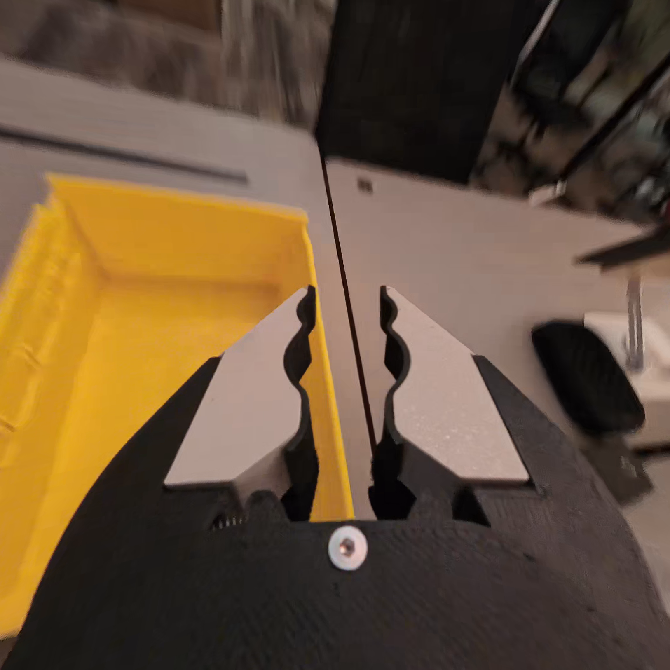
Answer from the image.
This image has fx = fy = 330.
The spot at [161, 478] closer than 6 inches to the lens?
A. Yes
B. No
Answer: A
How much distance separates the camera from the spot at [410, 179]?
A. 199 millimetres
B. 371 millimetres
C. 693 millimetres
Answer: C
